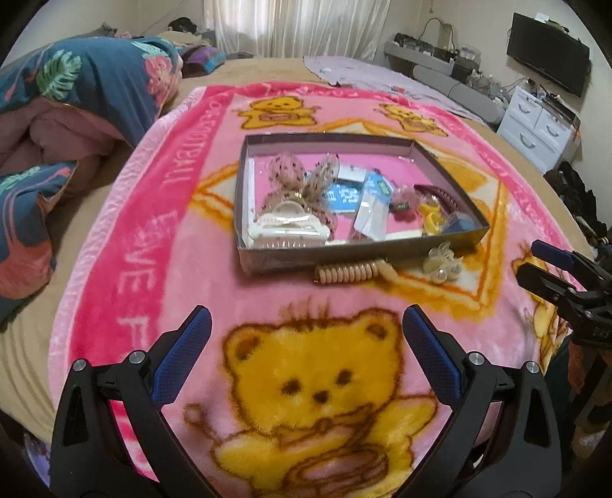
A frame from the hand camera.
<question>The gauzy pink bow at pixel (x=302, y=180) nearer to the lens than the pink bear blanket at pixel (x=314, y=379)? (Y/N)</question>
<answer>N.</answer>
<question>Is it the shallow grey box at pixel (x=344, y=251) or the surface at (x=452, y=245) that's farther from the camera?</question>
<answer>The surface at (x=452, y=245).</answer>
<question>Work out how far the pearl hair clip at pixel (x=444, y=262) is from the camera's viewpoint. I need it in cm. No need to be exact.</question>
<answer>Approx. 22cm.</answer>
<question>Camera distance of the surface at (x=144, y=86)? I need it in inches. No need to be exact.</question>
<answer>Approx. 12in.</answer>
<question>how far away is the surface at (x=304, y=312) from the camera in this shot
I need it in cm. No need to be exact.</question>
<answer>Approx. 20cm.</answer>
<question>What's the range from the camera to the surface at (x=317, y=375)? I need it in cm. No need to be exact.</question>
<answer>Approx. 16cm.</answer>
